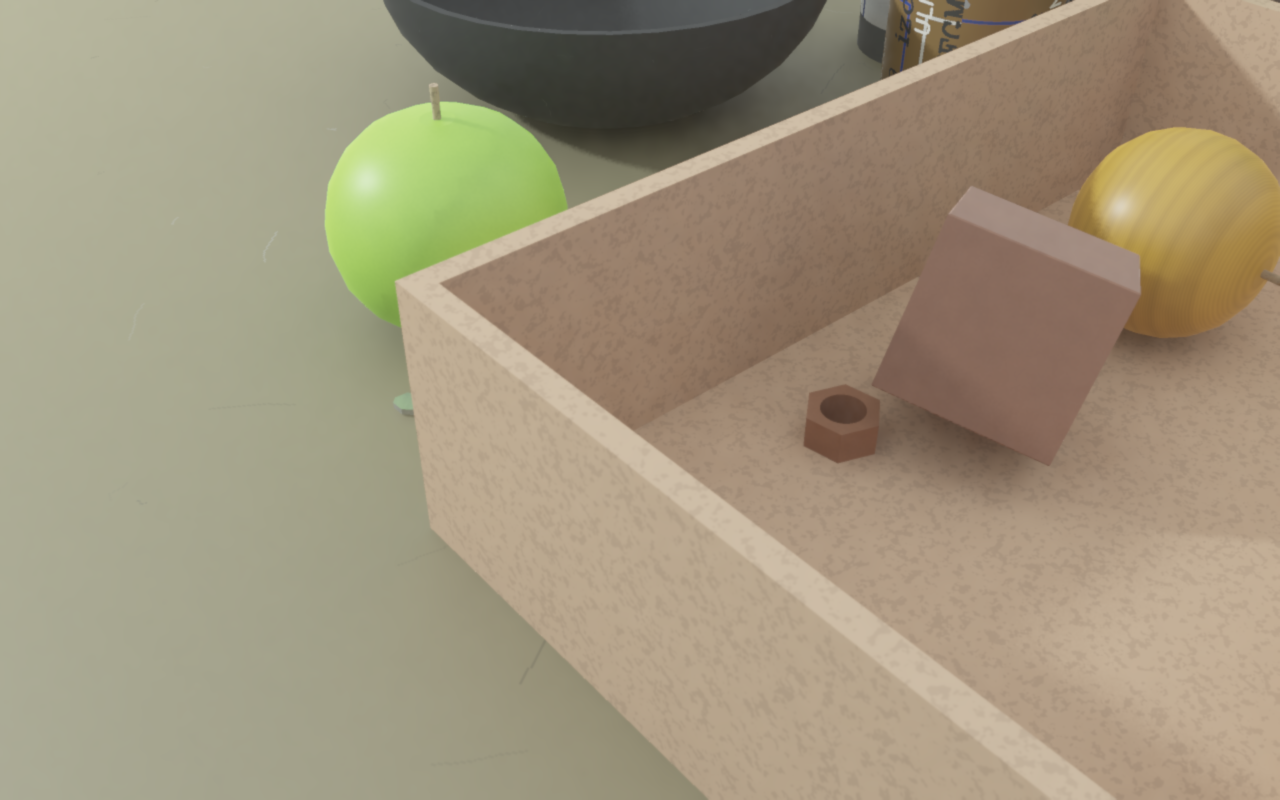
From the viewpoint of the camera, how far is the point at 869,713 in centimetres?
20.2

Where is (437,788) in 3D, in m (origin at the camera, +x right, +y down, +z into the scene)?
(-0.042, 0.081, 0.265)

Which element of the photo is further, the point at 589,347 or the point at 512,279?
the point at 589,347

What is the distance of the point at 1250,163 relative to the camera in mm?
351

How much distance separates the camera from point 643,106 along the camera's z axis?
1.498ft

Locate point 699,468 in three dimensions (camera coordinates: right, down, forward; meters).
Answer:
(0.016, 0.018, 0.338)

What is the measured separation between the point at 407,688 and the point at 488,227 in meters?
0.130

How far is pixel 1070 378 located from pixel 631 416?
114 mm

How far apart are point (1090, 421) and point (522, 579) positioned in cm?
16.8

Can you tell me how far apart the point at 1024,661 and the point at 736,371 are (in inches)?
4.79

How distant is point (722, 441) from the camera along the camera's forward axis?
1.138 ft

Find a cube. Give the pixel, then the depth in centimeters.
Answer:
(1010, 324), 30.8 centimeters

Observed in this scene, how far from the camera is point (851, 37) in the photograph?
22.50 inches

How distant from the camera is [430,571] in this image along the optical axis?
31.3cm

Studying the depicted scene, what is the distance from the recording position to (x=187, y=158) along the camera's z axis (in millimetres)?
482

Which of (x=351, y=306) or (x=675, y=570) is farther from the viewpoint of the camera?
(x=351, y=306)

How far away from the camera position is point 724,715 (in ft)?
0.792

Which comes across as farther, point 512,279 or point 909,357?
point 909,357
